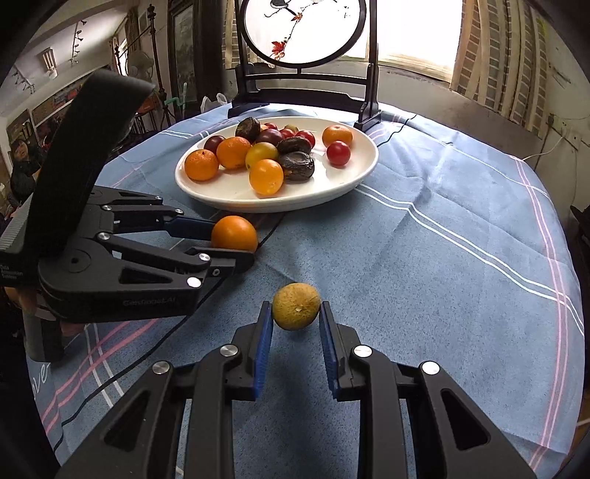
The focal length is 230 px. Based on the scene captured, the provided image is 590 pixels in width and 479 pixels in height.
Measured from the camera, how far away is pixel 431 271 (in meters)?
0.166

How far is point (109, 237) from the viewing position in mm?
89

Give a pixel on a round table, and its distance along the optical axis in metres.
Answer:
[460,228], 0.200 metres

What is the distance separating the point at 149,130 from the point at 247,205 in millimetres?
3575

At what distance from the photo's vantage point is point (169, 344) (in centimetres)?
13.2

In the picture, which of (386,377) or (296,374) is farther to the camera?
(296,374)

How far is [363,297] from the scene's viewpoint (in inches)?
6.15

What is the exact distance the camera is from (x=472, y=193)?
0.807 feet

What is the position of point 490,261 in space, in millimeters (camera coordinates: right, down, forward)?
(196, 10, 167)

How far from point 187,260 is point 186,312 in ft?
0.098

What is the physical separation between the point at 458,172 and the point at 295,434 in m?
0.398

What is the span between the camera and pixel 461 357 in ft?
0.376

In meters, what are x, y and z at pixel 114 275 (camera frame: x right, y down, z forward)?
(-0.077, 0.010, 0.073)

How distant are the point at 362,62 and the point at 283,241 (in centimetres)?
113.6

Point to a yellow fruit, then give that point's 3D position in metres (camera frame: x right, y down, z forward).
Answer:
[295, 306], at (0.000, 0.028, 0.113)

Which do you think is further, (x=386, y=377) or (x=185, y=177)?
(x=185, y=177)

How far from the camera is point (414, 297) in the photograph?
152 mm

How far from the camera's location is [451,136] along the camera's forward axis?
40.3 centimetres

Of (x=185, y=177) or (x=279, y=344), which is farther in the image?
(x=185, y=177)

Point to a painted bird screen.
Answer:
(305, 33)
